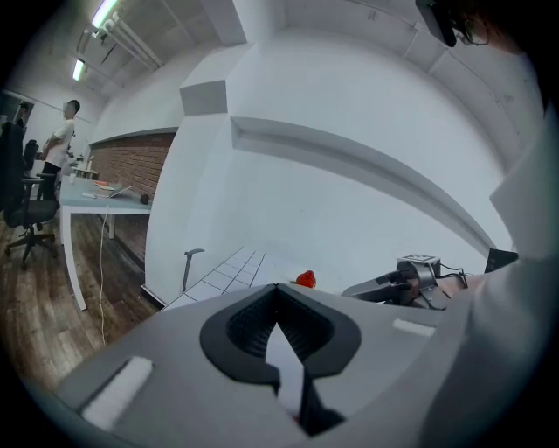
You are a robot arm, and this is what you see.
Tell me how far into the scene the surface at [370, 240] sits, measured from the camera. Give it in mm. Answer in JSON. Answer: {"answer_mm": 713}
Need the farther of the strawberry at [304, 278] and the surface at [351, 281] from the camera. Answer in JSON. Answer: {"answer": "surface at [351, 281]"}
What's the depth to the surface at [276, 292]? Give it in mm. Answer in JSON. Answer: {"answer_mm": 102}
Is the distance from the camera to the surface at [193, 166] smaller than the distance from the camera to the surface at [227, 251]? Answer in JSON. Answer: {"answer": true}
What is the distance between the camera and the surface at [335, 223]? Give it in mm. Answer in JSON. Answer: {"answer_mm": 741}
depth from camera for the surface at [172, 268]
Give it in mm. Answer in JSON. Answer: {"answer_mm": 695}
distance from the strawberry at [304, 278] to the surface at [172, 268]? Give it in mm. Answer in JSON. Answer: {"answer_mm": 913}
